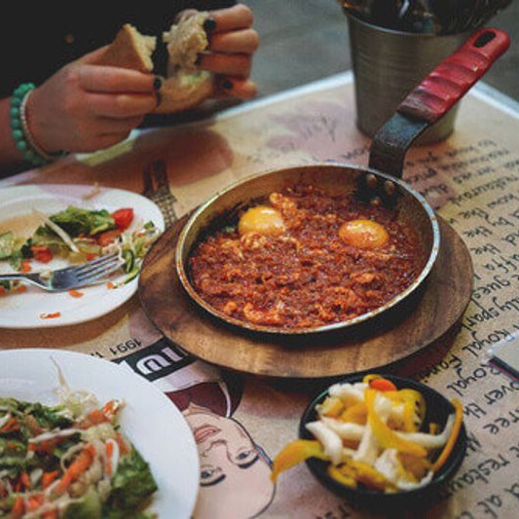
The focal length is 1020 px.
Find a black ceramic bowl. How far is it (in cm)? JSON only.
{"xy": [374, 496], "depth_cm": 62.6}
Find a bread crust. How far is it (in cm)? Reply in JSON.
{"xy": [172, 85], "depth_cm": 92.0}
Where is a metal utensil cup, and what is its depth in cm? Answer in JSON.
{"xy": [394, 72], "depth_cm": 91.2}
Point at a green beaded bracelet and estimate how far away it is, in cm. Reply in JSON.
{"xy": [23, 128], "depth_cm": 95.0}
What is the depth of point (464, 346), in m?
0.752
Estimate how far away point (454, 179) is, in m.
0.911
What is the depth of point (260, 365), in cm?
70.6
